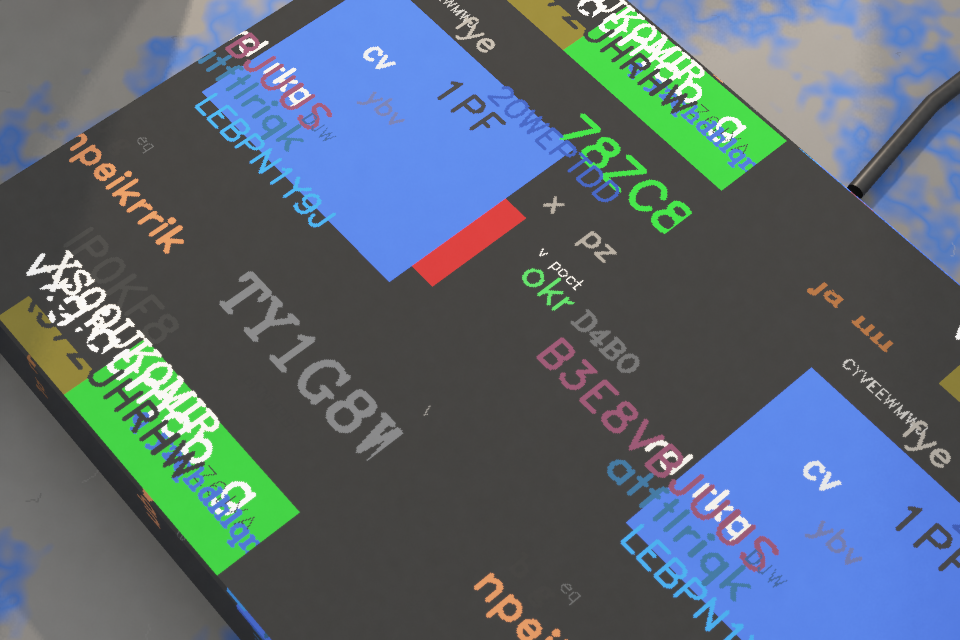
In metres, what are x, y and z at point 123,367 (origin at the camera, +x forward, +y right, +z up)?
(0.361, -0.075, -0.010)

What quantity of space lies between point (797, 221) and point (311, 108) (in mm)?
115

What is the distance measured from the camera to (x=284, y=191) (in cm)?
38.4

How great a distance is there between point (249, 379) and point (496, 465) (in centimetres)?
5.6

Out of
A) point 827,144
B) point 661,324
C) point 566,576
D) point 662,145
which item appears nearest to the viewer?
point 566,576

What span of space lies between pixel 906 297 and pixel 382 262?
115 millimetres

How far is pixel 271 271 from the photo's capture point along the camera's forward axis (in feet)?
1.225

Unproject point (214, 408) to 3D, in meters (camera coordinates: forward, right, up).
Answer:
(0.356, -0.056, -0.019)

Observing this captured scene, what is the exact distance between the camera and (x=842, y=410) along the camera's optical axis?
360 mm

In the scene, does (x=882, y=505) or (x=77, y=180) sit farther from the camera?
(x=77, y=180)

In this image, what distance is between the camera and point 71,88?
1.415 ft

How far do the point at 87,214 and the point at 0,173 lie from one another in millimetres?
50

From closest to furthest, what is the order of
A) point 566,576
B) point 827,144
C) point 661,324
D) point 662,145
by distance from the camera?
point 566,576, point 661,324, point 662,145, point 827,144

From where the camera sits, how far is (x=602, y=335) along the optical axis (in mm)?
367

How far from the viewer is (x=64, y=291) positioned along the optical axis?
37.0cm

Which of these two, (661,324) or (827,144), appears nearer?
(661,324)

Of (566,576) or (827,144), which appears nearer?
(566,576)

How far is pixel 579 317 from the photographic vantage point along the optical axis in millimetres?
370

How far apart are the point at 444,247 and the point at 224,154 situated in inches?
2.20

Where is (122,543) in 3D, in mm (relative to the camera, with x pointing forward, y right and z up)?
(370, -78, -49)

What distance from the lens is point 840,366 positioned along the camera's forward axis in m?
0.365

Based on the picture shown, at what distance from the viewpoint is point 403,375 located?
0.361 m

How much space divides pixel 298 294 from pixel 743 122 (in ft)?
0.367
